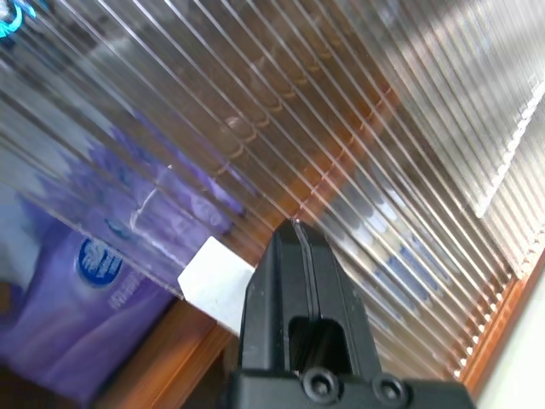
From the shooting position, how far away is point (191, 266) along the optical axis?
0.316 ft

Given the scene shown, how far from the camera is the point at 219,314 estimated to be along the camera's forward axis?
0.092 m

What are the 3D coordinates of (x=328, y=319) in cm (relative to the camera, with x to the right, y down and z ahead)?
(1.1, 2.3, 6.8)

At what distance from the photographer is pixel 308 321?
68 mm

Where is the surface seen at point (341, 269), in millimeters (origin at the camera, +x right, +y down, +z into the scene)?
(17, 16, 82)

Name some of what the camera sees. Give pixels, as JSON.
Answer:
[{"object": "purple box", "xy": [77, 332]}]

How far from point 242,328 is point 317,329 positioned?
15 millimetres

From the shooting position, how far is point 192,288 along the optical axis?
9.3 centimetres

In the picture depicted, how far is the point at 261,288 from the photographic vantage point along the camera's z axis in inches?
2.91

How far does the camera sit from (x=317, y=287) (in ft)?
0.241

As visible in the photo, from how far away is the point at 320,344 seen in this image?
0.069 metres

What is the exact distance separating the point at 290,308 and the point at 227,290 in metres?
0.030

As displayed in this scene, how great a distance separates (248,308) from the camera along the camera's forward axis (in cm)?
6.9
